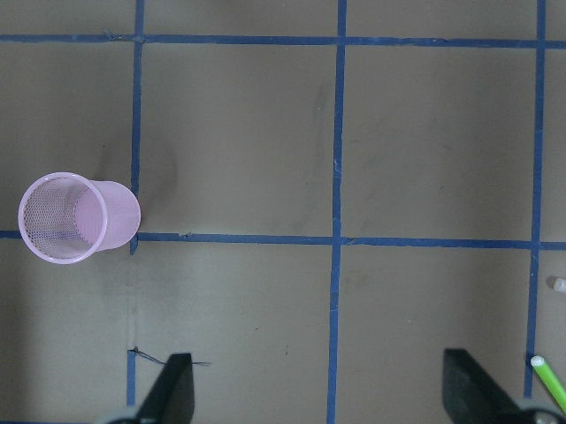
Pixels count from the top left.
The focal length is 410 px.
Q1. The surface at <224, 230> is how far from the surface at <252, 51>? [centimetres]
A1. 21.7

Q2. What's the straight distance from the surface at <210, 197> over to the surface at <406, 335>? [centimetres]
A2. 29.0

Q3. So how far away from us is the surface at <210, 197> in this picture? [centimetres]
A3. 49.8

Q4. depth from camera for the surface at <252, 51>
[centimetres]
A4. 49.3

